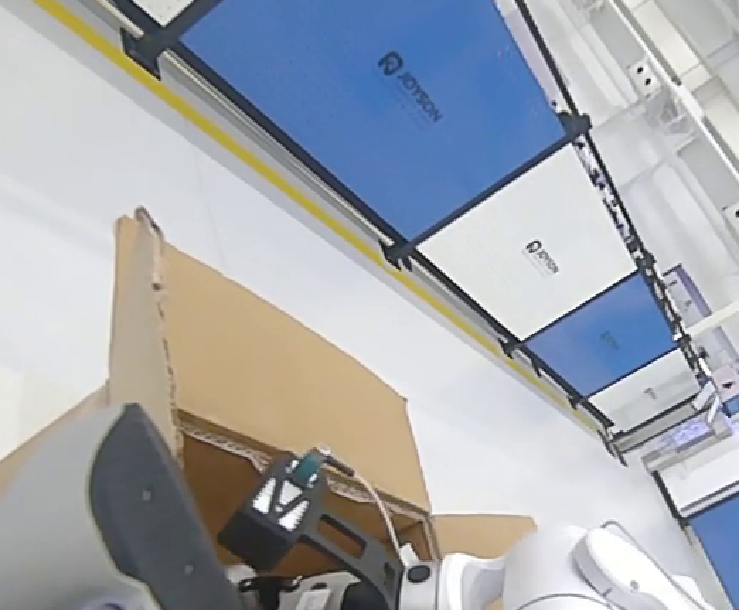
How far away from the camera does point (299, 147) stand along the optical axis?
2.85m

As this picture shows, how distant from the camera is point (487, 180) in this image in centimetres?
322.9

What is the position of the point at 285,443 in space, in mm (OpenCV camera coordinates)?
(-57, 93, 462)

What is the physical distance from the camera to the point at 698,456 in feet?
17.28

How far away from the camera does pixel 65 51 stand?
2.08 metres

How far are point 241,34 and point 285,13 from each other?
161 mm

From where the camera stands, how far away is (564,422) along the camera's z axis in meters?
4.59

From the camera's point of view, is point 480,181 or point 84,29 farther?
point 480,181

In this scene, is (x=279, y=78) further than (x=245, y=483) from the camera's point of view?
Yes

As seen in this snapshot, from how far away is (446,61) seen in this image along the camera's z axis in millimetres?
2736

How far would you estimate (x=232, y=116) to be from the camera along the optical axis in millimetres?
2737

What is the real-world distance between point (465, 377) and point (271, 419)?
3.01m

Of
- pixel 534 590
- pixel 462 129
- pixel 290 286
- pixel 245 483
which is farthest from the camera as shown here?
pixel 462 129

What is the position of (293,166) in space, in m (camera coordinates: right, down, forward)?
(-0.296, -0.555, 2.961)

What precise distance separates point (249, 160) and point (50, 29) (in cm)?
76.7

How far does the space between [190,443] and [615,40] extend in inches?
310.24

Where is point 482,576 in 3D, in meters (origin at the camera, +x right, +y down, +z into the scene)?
(0.064, 0.159, 0.375)

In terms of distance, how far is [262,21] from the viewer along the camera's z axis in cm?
246.1

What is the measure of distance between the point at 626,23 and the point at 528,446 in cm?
544.9

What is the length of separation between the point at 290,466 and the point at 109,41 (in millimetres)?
2249

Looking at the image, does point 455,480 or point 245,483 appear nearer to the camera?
point 245,483

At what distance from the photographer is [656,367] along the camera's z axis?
4.92 metres

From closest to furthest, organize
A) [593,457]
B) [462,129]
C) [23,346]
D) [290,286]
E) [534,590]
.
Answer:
[534,590]
[23,346]
[290,286]
[462,129]
[593,457]
